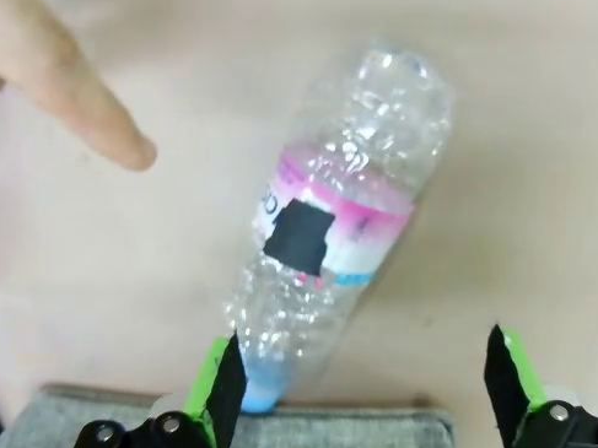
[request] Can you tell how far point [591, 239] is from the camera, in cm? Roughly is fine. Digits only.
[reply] 20
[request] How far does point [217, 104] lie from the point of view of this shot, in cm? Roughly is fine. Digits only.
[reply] 20
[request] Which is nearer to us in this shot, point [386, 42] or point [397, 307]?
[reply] point [386, 42]
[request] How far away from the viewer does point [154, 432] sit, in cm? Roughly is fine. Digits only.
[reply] 9
